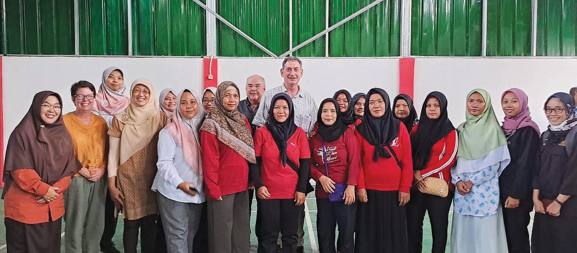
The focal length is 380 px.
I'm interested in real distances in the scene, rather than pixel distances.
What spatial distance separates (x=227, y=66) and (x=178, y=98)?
4192 mm

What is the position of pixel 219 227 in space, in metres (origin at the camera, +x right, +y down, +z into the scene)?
(-0.52, 0.75, 2.80)

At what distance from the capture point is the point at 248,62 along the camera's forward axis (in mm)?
6980

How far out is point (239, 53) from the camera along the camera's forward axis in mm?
7203

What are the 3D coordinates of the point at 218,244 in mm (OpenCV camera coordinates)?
(-519, 877, 2805)

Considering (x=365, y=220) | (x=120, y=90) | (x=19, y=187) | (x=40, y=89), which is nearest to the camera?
(x=19, y=187)

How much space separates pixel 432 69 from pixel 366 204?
4.81 meters

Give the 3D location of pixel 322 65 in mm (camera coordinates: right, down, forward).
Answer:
(640, -1143, 7047)

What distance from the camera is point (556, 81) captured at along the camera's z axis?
277 inches

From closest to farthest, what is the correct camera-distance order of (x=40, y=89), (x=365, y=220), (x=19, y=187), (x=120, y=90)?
(x=19, y=187), (x=365, y=220), (x=120, y=90), (x=40, y=89)

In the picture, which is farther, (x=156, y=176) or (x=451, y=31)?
(x=451, y=31)

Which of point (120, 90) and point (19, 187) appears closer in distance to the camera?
point (19, 187)

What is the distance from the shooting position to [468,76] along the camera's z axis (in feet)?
22.9

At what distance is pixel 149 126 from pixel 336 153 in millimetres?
1474

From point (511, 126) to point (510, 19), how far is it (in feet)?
17.9

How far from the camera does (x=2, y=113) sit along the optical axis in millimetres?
6785

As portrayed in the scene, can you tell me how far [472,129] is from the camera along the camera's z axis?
2.92 m

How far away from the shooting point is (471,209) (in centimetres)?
288

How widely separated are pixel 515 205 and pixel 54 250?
3417mm

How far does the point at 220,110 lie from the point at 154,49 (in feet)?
16.2

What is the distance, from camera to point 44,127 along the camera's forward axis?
257cm

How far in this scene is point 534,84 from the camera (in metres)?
7.02

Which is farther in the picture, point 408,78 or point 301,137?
point 408,78
